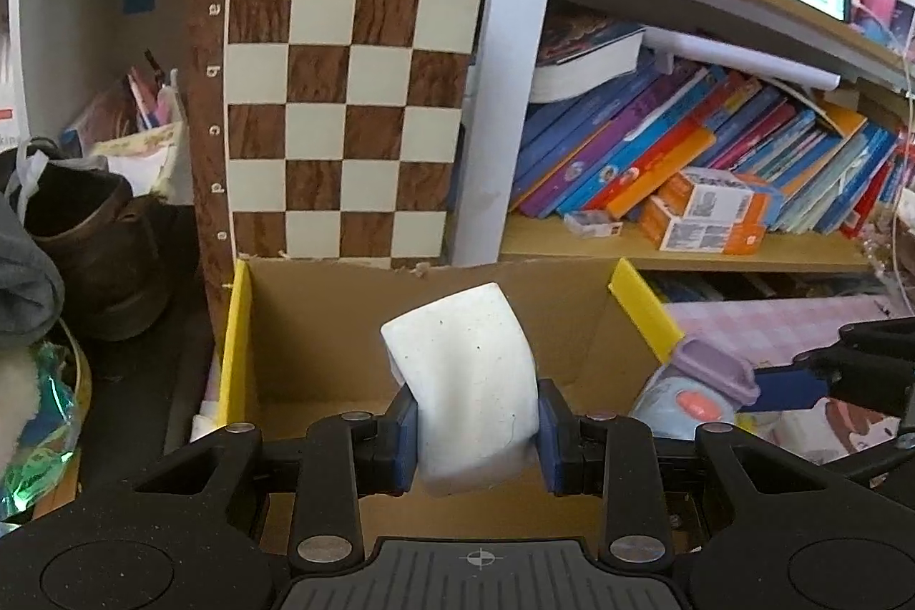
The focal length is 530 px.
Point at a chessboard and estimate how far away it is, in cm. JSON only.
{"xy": [325, 84], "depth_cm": 24.5}
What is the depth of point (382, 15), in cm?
23.3
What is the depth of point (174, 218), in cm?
38.1
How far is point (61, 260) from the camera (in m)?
0.233
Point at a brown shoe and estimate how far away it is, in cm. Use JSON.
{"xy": [74, 232], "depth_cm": 23.0}
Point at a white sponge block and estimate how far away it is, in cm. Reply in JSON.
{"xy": [464, 358], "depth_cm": 14.2}
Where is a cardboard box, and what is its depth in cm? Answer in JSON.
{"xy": [305, 355], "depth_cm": 31.0}
